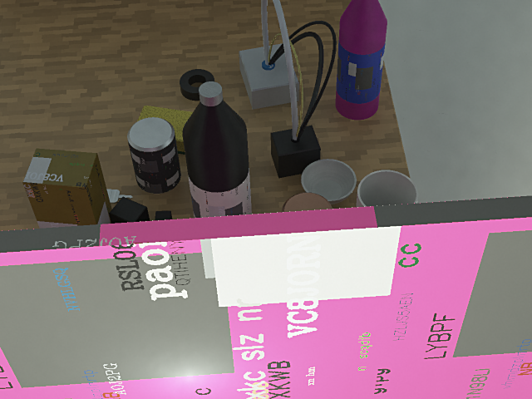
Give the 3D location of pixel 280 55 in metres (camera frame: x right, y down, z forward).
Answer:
(0.025, -0.252, 1.517)

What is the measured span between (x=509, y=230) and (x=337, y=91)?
0.876 m

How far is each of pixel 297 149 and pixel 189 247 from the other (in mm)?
775

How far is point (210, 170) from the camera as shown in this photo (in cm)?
117.7

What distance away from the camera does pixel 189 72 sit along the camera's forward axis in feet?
5.144

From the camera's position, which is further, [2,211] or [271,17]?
[271,17]

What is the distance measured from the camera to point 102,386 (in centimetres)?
78.9

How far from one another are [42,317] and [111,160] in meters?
0.791

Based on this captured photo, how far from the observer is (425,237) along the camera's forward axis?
2.109 ft

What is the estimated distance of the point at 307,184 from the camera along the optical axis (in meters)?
1.399

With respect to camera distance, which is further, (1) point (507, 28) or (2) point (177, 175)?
(1) point (507, 28)

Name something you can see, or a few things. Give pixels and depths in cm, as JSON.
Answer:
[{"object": "bowl", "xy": [329, 179], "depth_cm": 141.9}, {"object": "can", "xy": [155, 155], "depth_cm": 133.7}]

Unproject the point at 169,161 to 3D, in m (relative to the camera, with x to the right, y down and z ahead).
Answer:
(-0.151, -0.060, 1.366)

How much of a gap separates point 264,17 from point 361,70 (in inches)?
7.35

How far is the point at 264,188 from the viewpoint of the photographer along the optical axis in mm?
1417

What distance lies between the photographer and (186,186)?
1.423 m

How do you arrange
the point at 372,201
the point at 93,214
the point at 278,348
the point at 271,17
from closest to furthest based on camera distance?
the point at 278,348 → the point at 93,214 → the point at 372,201 → the point at 271,17

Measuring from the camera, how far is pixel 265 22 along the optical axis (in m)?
1.463
